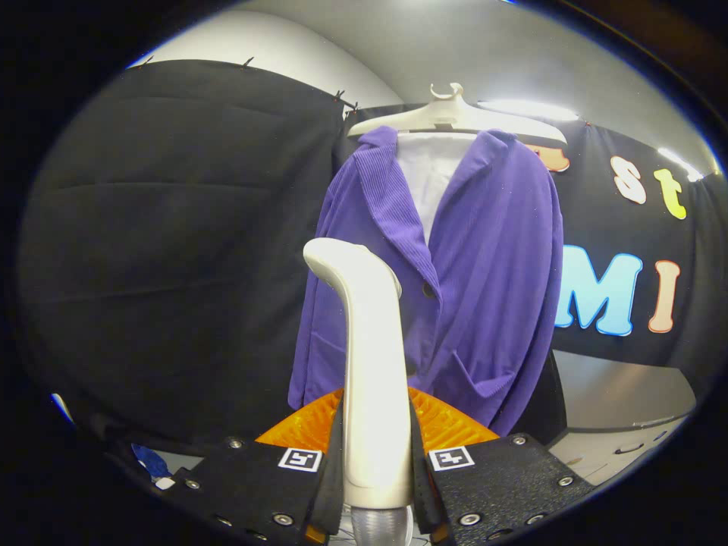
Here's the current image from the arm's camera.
in the picture how much farther away the purple jacket at (481, 303) is than the garment steamer at (374, 364)
(in mm)
About 152 millimetres further away.
Point (312, 435) and point (271, 272): how much farther off is the second one, in mm?
Depth difference is 814 millimetres.
Given point (210, 189) and the white panel at (430, 178), return the one closer to the camera.
The white panel at (430, 178) is nearer.
Not the pixel distance, the real one: how far is the white panel at (430, 178) from the garment steamer at (374, 364), in mm?
The distance is about 304 millimetres.
Could you estimate how far point (198, 347) is from the camera, in mm?
Point (198, 347) sits about 680 millimetres away.
